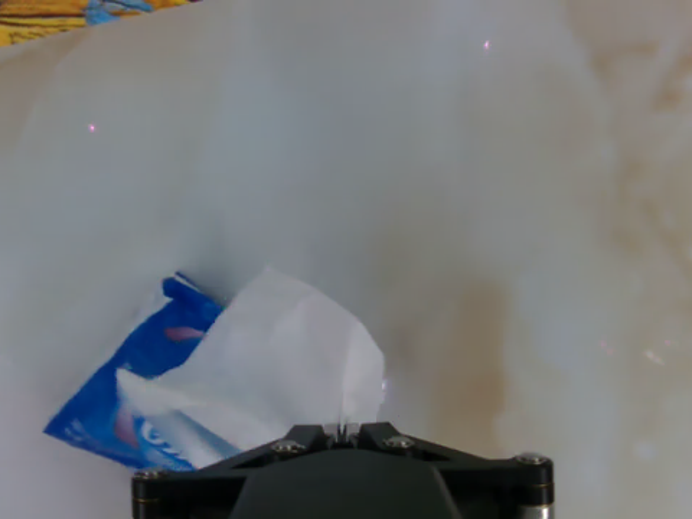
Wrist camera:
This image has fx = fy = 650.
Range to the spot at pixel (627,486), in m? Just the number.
0.382
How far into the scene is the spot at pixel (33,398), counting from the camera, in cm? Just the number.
36.0
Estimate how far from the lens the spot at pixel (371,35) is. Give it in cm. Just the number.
33.9
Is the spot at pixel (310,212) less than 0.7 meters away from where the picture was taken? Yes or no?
Yes
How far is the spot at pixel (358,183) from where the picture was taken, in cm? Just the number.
35.0
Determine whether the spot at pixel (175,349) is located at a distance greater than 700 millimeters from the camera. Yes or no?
No
